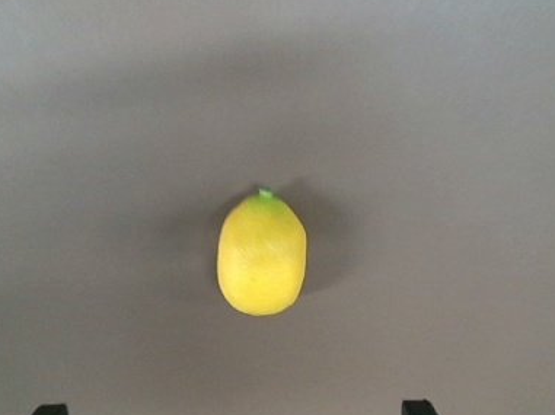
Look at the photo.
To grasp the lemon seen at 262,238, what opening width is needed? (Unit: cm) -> About 6 centimeters, judging by the image.
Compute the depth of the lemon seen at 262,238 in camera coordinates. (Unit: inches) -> That's 14 inches.
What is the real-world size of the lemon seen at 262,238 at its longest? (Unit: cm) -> 9 centimeters or so.
